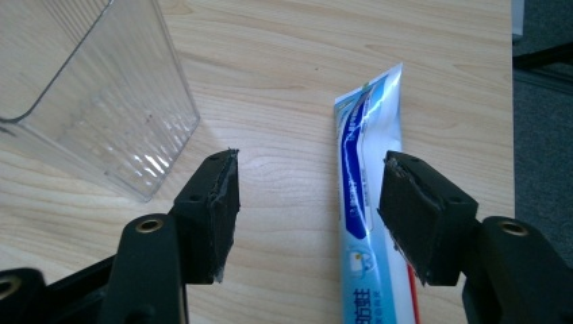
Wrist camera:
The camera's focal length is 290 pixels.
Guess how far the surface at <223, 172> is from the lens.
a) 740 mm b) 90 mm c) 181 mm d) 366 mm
b
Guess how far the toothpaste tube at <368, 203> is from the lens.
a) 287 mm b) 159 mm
b
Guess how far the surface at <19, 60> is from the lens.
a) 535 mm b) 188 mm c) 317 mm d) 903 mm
b
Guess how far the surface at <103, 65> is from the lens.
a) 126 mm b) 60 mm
a
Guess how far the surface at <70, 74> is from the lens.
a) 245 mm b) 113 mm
b
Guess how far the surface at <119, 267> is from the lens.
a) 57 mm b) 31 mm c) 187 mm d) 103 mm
a
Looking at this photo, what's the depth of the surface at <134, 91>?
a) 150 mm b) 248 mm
a
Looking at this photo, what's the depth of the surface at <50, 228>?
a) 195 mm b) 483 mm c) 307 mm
a
